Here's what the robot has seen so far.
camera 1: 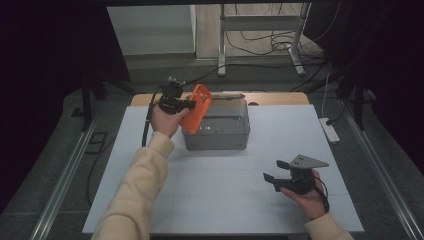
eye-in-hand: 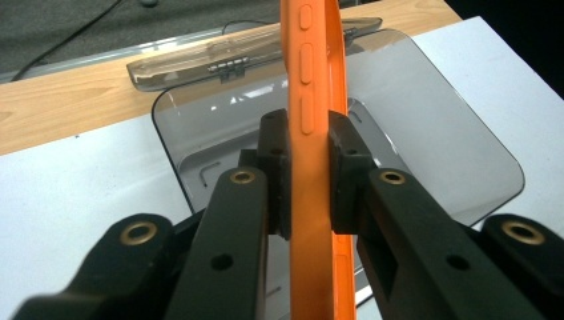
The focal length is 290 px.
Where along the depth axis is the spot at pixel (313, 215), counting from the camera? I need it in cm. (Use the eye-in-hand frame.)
about 8.8 centimeters
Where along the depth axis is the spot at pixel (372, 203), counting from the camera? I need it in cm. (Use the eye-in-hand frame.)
about 7.5 centimeters
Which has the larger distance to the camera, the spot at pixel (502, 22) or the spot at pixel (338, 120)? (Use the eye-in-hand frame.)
the spot at pixel (502, 22)
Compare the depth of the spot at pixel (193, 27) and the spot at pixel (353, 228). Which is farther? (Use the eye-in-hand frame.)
the spot at pixel (193, 27)
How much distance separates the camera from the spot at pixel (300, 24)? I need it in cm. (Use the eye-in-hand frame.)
about 10.0 centimeters
